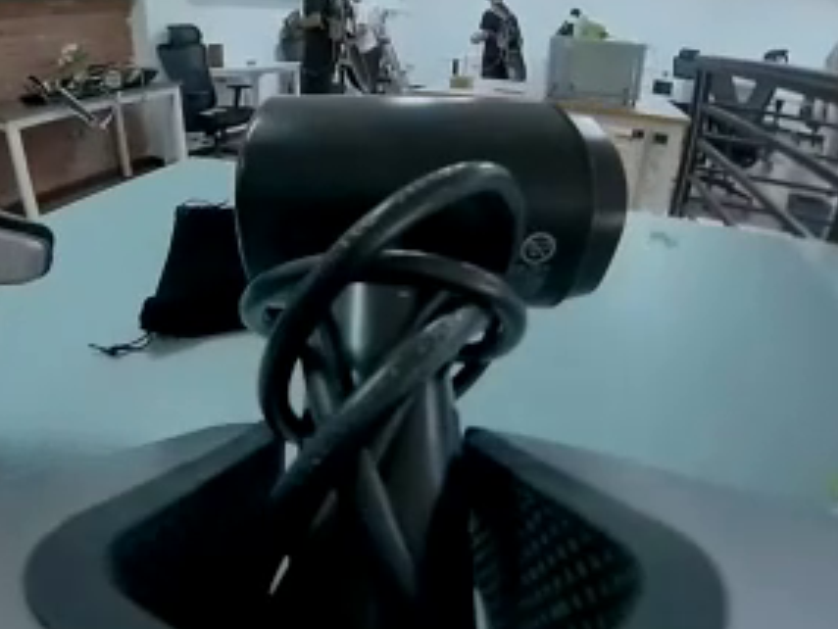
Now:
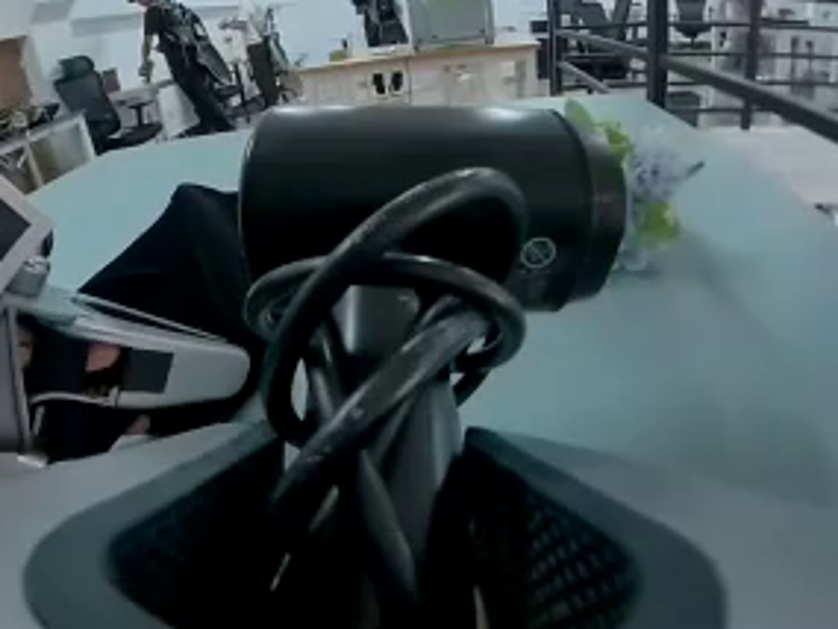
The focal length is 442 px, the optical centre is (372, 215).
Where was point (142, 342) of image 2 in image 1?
moved
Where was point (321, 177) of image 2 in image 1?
moved
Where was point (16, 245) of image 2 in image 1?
moved
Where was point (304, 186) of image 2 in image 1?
moved
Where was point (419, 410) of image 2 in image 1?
on the gripper
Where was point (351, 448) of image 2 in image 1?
on the gripper
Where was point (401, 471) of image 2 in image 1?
on the gripper
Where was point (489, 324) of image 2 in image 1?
on the gripper
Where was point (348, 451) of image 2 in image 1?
on the gripper
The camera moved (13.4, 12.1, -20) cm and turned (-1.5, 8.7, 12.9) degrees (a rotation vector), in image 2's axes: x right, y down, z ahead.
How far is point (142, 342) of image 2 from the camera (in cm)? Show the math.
Match in image 1: it moved, so can't triangulate
Depth: about 16.5 cm
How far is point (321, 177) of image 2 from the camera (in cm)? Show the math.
Match in image 1: it moved, so can't triangulate
Depth: about 12.2 cm
